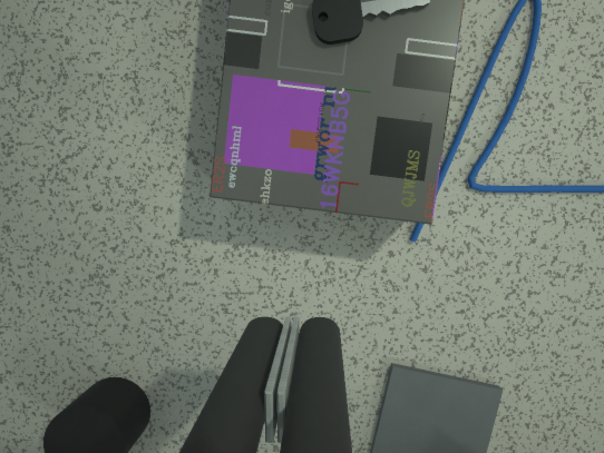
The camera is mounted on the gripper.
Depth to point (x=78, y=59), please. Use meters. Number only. 0.199
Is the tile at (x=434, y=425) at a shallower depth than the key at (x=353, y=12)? No.
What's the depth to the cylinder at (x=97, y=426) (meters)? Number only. 0.186
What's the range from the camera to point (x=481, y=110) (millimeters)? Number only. 190
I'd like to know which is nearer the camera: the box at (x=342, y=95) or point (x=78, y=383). box at (x=342, y=95)
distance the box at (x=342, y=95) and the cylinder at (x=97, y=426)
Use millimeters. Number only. 197
